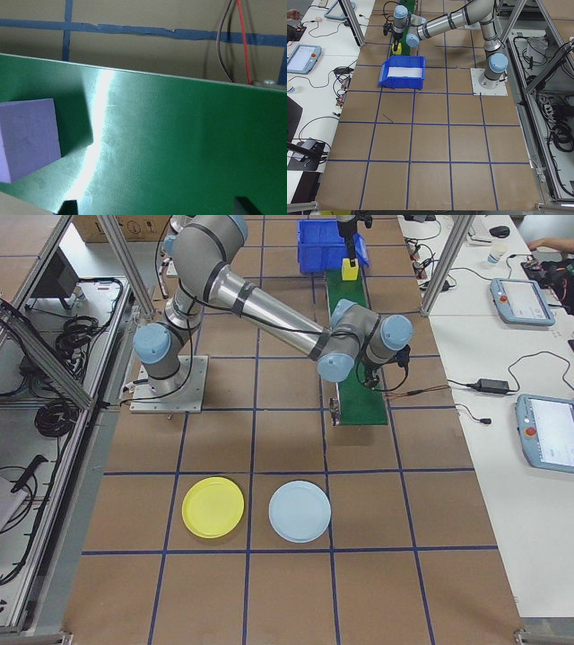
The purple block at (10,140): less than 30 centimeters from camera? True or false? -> True.
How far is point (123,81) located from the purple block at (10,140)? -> 9.8 centimeters.
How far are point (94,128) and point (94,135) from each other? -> 0.7 centimeters.
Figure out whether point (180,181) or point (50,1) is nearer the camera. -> Point (180,181).
